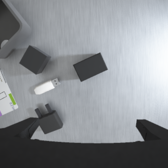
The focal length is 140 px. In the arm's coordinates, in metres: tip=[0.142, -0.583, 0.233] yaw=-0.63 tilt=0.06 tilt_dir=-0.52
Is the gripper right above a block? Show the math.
Block: pixel (90, 67)
Going straight down, the gripper lands at: (83, 87)
Offset right in the image ~ 0.008 m
Offset up in the image ~ 0.037 m
Image right, in the arm's axes = (cos(yaw), sin(yaw)) = (cos(-0.63), sin(-0.63)) = (0.808, -0.589)
Image up, in the arm's axes = (-sin(yaw), cos(yaw)) = (0.589, 0.808)
Move = offset right * image right + offset up * image up = 0.008 * (0.808, -0.589) + 0.037 * (0.589, 0.808) = (0.028, 0.025) m
Target = tip + move = (0.142, -0.583) + (0.028, 0.025) = (0.170, -0.558) m
Distance to move = sqrt(0.028**2 + 0.025**2) = 0.038 m
Lined up (within 0.02 m)? 0.038 >= 0.02, so no
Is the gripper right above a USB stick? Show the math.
USB stick: pixel (46, 86)
Going straight down, the gripper lands at: (83, 87)
Offset right in the image ~ -0.063 m
Offset up in the image ~ 0.003 m
Image right, in the arm's axes = (cos(yaw), sin(yaw)) = (cos(-0.63), sin(-0.63)) = (0.808, -0.589)
Image up, in the arm's axes = (-sin(yaw), cos(yaw)) = (0.589, 0.808)
Move = offset right * image right + offset up * image up = -0.063 * (0.808, -0.589) + 0.003 * (0.589, 0.808) = (-0.049, 0.040) m
Target = tip + move = (0.142, -0.583) + (-0.049, 0.040) = (0.093, -0.543) m
Distance to move = sqrt((-0.049)**2 + 0.040**2) = 0.063 m
Lined up (within 0.02 m)? 0.063 >= 0.02, so no
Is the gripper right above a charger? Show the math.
Charger: pixel (49, 120)
Going straight down, the gripper lands at: (83, 87)
Offset right in the image ~ -0.060 m
Offset up in the image ~ -0.056 m
Image right, in the arm's axes = (cos(yaw), sin(yaw)) = (cos(-0.63), sin(-0.63)) = (0.808, -0.589)
Image up, in the arm's axes = (-sin(yaw), cos(yaw)) = (0.589, 0.808)
Move = offset right * image right + offset up * image up = -0.060 * (0.808, -0.589) + (-0.056) * (0.589, 0.808) = (-0.081, -0.010) m
Target = tip + move = (0.142, -0.583) + (-0.081, -0.010) = (0.061, -0.593) m
Distance to move = sqrt((-0.081)**2 + (-0.010)**2) = 0.082 m
Lined up (within 0.02 m)? 0.082 >= 0.02, so no
